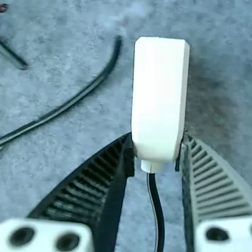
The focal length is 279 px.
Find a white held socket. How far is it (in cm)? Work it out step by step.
Location: (161, 87)
Edges: (155, 165), (162, 38)
Span in pixels = sqrt((162 - 155)^2 + (165 - 38)^2) = 127 px
True span ≈ 5.4 cm
Depth = focal length * true span / span in pixels = 279 * 5.4 / 127 = 11.9 cm
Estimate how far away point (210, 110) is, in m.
0.136
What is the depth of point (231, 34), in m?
0.126
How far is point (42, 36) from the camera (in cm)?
16.0
